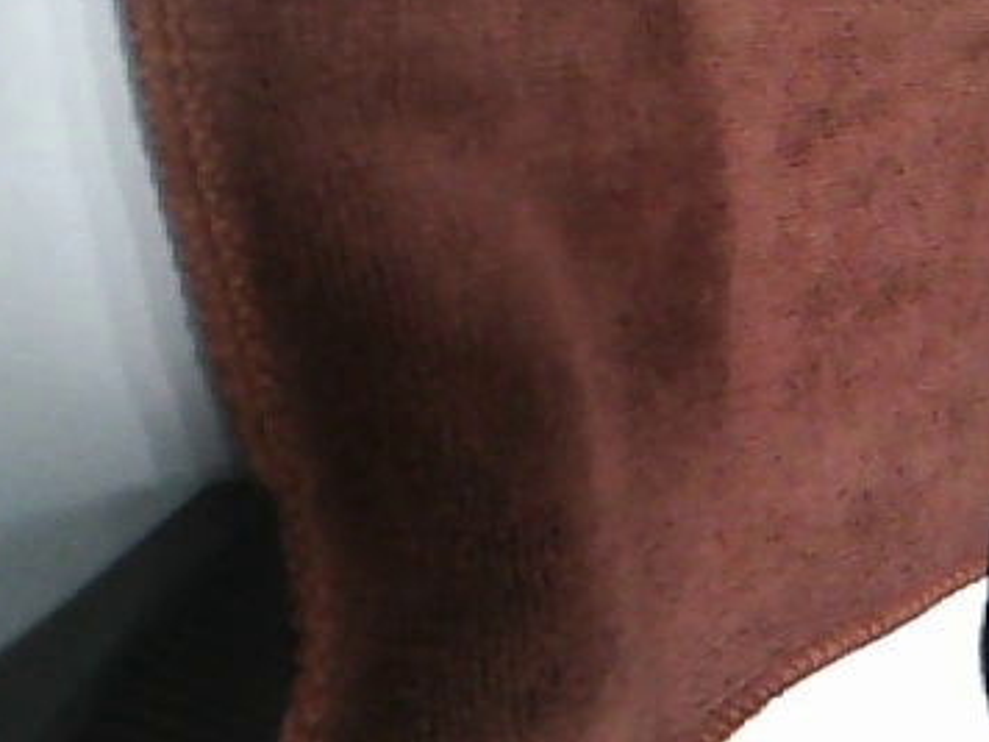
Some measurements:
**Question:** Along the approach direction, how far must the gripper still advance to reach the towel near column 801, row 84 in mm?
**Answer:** Close to 60 mm.

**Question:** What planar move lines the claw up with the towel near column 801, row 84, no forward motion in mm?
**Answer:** That's 22 mm to the right and 28 mm up.

